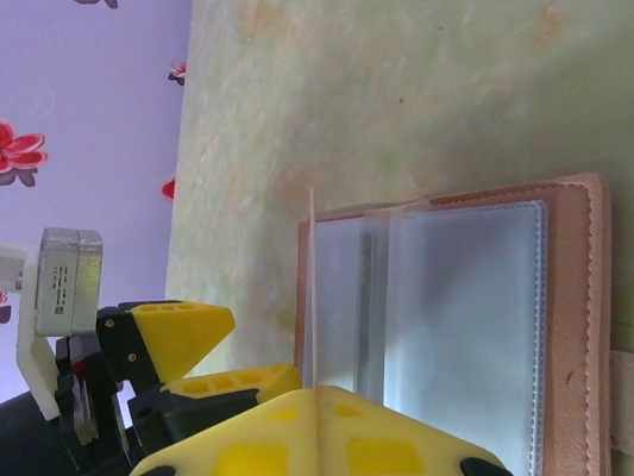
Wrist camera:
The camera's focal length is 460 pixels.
Q1. Given point (251, 365) and point (118, 26), return the one farther from the camera.
A1. Point (118, 26)

Q2. Given point (575, 330) and point (146, 12), return the one farther from the camera.
A2. Point (146, 12)

Q3. Given point (131, 452) and point (602, 58), return the one farther from the camera.
A3. Point (131, 452)

Q4. distance camera point (478, 112)
A4. Roughly 15.1 centimeters

Q5. How long would a straight line from point (478, 112) to point (575, 330) be?
A5. Roughly 7.4 centimeters

Q6. Can you estimate how far point (131, 452) is from point (146, 12)?
A6. Roughly 65.7 centimeters

